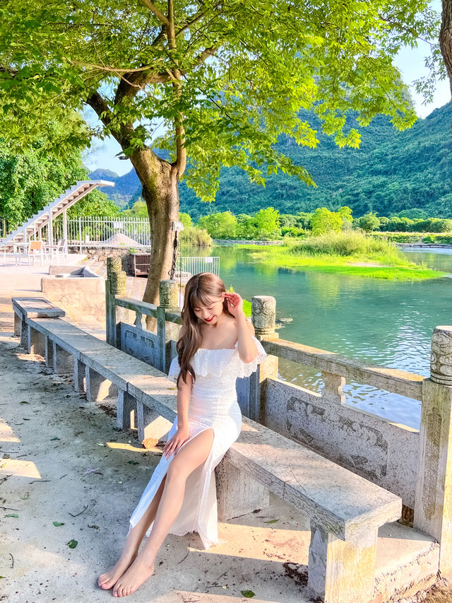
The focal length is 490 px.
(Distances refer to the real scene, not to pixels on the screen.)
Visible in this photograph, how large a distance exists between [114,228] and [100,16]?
17.4m

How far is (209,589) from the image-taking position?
2434 mm

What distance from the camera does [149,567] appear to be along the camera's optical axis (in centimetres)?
242

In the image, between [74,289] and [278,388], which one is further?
[74,289]

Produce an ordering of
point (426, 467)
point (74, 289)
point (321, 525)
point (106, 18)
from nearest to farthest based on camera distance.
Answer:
point (321, 525) < point (426, 467) < point (106, 18) < point (74, 289)

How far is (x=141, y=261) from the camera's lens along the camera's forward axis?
20406 millimetres

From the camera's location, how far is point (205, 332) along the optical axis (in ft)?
9.63

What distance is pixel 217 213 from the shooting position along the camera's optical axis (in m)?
79.9

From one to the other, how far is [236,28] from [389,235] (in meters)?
52.2

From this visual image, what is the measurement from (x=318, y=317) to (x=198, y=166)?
909 cm

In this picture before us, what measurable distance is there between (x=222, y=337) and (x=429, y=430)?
1.26 meters

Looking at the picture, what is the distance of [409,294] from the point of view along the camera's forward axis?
24094mm

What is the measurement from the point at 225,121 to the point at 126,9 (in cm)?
391

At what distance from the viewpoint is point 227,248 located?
6253cm

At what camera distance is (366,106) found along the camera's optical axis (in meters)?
8.88

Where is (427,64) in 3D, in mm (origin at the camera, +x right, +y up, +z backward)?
(3529, 4141, -8633)

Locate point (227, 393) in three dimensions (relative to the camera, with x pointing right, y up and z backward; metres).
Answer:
(0.01, -0.54, -2.90)

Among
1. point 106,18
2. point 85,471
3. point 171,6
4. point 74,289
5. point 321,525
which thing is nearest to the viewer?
point 321,525

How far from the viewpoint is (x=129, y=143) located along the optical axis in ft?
24.0

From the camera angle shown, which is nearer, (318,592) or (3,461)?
(318,592)

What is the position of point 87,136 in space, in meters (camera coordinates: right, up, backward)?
(-2.23, 2.66, -7.96)

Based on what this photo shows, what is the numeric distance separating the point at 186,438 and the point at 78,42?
6836 mm
